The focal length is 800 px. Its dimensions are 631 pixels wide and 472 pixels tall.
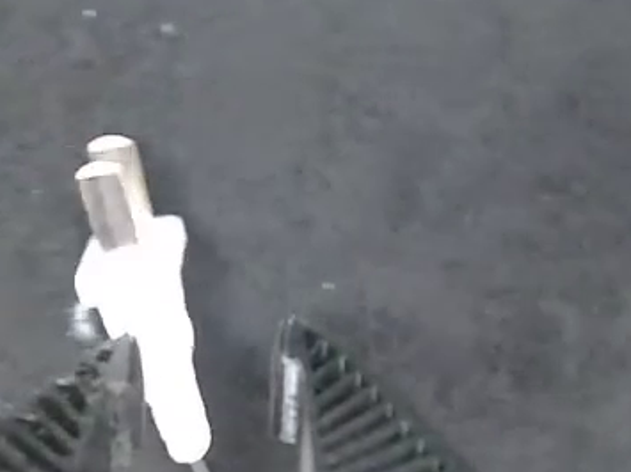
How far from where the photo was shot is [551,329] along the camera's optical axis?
0.147 meters

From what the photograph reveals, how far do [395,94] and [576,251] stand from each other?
4.2cm

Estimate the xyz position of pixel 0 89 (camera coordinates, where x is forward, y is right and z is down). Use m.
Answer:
(0.114, -0.046, -0.022)

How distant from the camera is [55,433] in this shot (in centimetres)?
10.0

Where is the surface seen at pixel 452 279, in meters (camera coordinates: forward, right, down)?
(0.139, 0.023, 0.007)

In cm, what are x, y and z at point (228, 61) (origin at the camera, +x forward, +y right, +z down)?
(11.9, -1.3, -2.6)

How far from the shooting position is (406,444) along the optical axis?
10.4 cm

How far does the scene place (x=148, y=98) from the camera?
11.9 centimetres

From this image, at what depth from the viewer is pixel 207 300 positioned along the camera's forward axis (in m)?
0.133

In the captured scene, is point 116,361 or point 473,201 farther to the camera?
point 473,201

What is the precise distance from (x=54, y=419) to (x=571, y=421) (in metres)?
0.096

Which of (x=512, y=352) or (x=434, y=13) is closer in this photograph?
(x=434, y=13)

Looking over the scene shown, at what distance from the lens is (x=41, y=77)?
0.376 ft

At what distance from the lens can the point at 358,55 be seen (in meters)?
0.123

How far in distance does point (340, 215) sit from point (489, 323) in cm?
3.4

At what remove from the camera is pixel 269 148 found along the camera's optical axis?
12.5 centimetres

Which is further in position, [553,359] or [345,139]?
[553,359]

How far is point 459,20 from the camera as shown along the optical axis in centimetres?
12.4

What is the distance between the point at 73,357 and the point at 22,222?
25mm

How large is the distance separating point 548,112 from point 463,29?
20 millimetres

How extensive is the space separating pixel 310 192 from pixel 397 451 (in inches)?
1.75
